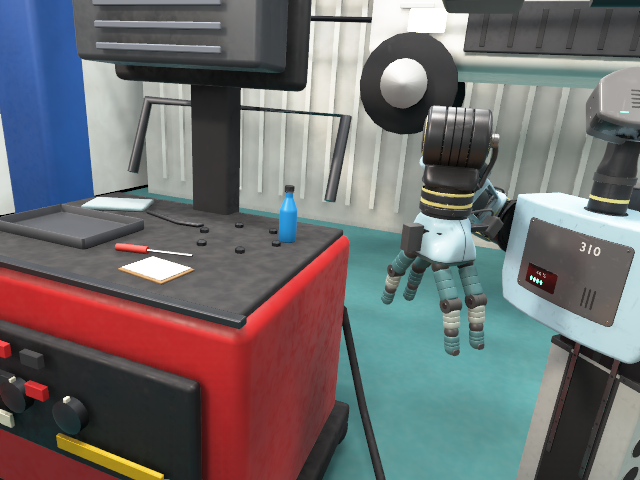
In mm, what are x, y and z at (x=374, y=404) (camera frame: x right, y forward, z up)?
(268, 2125, -808)

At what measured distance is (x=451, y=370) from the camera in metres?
2.45

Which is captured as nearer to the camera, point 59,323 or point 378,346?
point 59,323

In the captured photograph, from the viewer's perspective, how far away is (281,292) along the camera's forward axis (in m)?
1.08

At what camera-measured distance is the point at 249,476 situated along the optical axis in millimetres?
1025

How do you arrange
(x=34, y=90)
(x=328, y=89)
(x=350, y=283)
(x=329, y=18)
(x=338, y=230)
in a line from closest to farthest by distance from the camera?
(x=338, y=230) → (x=34, y=90) → (x=350, y=283) → (x=329, y=18) → (x=328, y=89)

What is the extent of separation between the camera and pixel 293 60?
1346 mm

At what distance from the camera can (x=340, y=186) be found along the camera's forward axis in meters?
5.14

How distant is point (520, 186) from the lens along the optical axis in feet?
14.66

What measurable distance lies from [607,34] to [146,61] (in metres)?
2.33

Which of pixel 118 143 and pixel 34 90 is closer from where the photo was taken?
pixel 34 90

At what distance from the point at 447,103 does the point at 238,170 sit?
1.54 m

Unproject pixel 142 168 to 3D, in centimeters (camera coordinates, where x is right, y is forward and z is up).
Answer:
(-267.0, 650.7, 107.5)

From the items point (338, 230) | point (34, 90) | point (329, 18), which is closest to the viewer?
point (338, 230)

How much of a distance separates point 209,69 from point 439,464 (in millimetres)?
1768

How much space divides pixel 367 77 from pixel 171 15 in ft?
5.51

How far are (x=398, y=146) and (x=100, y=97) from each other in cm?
387.4

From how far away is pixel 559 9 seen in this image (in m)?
2.33

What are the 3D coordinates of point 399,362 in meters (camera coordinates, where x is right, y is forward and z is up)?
(0.457, 2.490, -0.705)

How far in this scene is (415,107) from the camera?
2649 mm

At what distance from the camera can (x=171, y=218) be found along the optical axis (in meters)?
1.50

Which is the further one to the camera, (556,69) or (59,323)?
(556,69)

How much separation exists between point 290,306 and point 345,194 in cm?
412.6
